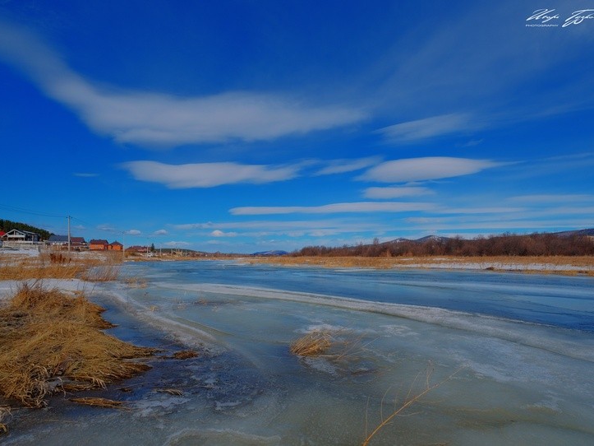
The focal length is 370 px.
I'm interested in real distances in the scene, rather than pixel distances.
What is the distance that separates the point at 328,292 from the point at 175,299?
5.68 meters

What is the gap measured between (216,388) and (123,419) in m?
1.09

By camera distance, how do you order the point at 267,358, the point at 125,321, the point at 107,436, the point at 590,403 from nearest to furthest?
the point at 107,436, the point at 590,403, the point at 267,358, the point at 125,321

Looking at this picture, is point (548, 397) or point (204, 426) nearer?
point (204, 426)

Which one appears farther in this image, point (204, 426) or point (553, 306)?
point (553, 306)

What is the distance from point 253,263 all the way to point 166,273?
87.2 ft

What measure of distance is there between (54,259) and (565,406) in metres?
21.8

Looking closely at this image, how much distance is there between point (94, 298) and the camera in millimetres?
11890

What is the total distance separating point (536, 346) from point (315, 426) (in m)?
4.81

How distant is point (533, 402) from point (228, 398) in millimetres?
3176

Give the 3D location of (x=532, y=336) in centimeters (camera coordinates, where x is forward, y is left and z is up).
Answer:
(694, -440, -211)

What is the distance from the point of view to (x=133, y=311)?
9.69 m

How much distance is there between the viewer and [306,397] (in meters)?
4.01

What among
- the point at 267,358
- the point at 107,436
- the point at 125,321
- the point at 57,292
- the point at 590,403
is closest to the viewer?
the point at 107,436

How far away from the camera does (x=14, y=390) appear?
3.80 m

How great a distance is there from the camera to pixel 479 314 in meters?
9.23

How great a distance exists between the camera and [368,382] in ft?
14.7

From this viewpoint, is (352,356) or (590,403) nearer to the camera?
(590,403)

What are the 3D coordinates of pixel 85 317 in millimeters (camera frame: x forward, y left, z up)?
(7651, 4399, -1958)

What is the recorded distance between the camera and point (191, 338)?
22.0 ft

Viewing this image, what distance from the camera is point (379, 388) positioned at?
4.27m

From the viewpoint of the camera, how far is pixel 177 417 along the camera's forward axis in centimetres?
345

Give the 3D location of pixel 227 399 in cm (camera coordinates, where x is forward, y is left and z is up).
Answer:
(392, 73, -187)
